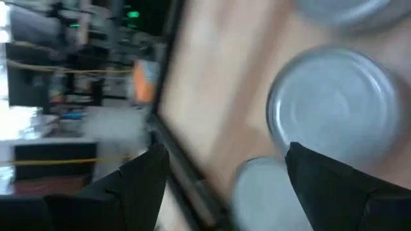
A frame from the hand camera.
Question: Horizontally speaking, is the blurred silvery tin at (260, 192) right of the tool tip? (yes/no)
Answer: yes

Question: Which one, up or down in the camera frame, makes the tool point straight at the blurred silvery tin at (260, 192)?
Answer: down

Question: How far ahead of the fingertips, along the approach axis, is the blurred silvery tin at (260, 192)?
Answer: 8.0 cm

